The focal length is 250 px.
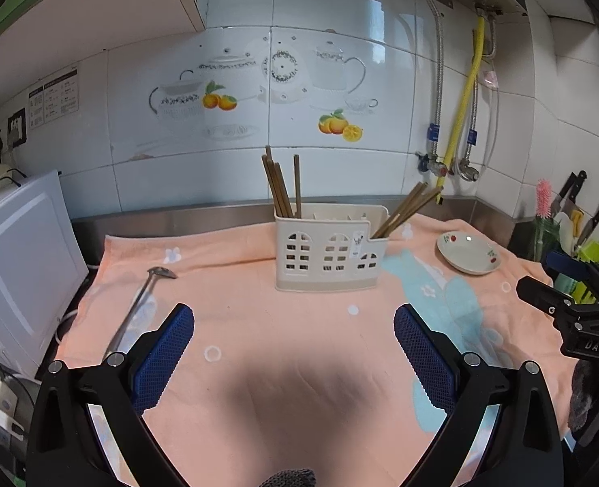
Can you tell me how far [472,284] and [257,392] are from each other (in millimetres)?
485

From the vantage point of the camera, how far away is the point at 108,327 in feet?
0.983

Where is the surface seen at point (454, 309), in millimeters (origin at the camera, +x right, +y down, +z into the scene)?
(296, 127, 397)

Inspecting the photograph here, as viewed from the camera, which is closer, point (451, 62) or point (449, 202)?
point (451, 62)

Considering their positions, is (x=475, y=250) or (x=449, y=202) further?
(x=449, y=202)

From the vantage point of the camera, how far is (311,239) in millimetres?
387

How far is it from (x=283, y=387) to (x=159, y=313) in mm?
230

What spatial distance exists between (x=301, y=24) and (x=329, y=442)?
650 mm

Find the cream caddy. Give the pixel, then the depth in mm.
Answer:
(328, 254), 403 mm

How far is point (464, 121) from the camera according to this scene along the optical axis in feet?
1.596

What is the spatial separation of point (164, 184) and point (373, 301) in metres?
0.460

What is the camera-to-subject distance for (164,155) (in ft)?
1.347

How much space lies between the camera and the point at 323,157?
49.4 cm

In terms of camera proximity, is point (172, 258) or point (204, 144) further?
point (172, 258)

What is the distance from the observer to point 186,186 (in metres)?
0.455

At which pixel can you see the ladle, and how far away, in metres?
(140, 298), 0.354 metres

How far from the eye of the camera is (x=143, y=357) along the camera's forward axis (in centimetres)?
6.8

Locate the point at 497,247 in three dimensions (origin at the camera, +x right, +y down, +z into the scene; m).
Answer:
(0.533, 0.015, 0.517)

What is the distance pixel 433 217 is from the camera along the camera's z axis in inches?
24.22
